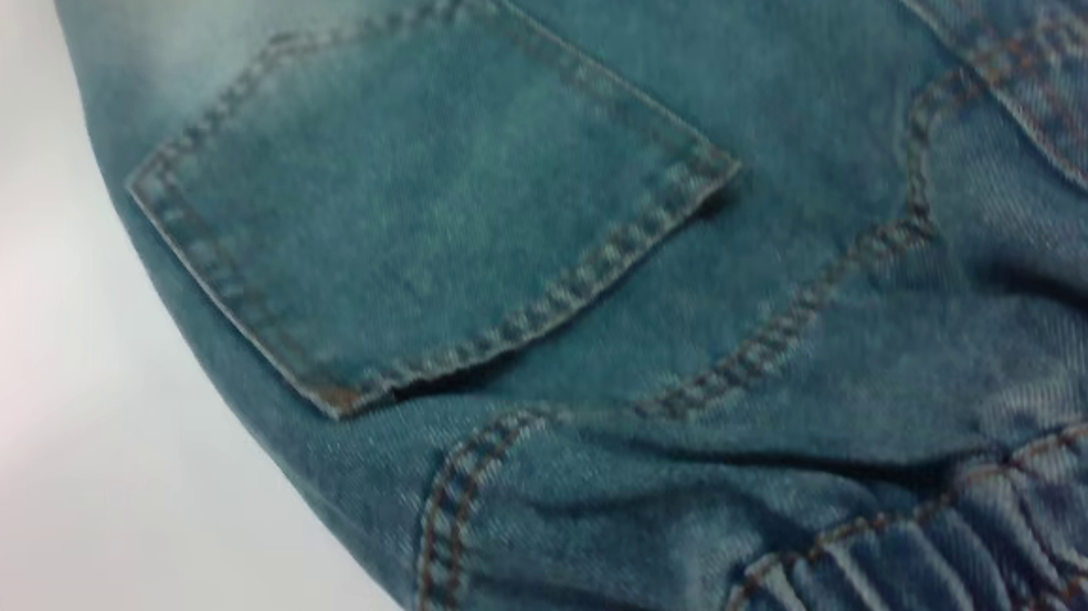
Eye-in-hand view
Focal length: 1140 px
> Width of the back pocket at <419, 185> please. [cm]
11.9 cm
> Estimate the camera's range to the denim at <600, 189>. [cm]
28.6 cm
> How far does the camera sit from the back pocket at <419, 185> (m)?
0.305 m
